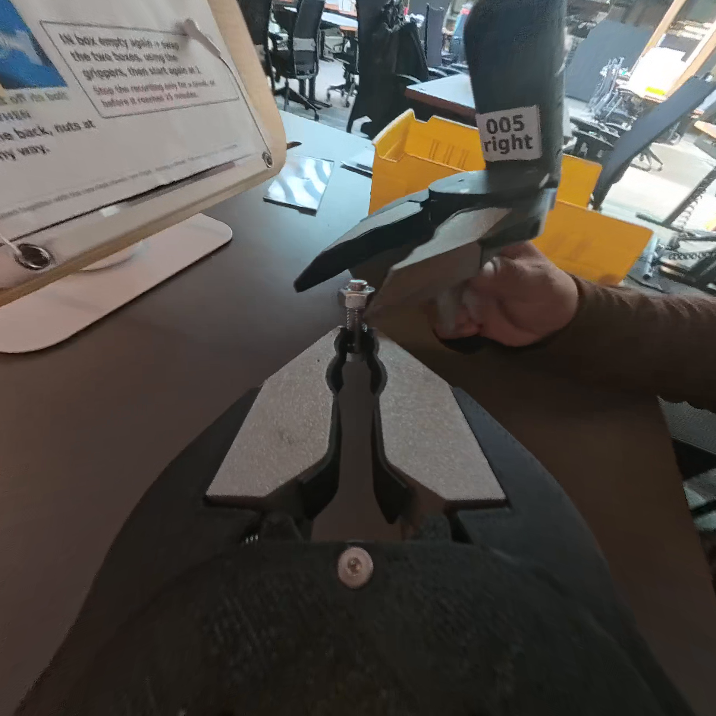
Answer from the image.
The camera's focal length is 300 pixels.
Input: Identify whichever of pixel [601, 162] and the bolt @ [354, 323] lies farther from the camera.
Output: pixel [601, 162]
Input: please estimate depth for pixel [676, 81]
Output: about 412.9 cm
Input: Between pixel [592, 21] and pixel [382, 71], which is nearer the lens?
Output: pixel [382, 71]
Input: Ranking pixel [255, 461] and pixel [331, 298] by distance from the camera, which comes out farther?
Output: pixel [331, 298]
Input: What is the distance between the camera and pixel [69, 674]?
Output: about 4.2 cm
